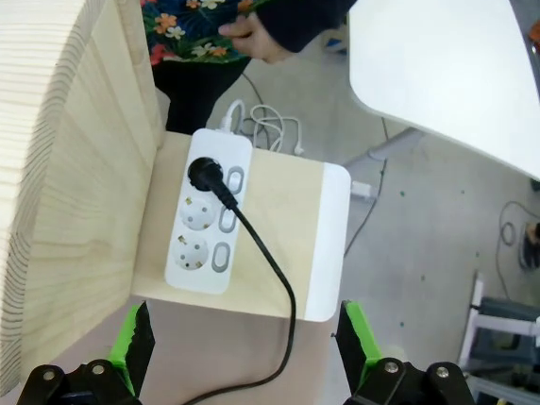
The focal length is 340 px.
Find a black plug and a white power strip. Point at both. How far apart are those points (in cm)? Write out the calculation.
Black plug: pixel (205, 173), depth ≈ 35.0 cm
White power strip: pixel (205, 227), depth ≈ 36.0 cm
Gap in the image plane ≈ 5.7 cm
Depth gap = 36.0 - 35.0 = 1.0 cm
Total distance = √(gap in the image plane² + depth gap²) = √(5.7² + 1.0²) = 5.8 cm
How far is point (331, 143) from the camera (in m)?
1.421
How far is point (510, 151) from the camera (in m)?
0.564
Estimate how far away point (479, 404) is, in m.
1.204
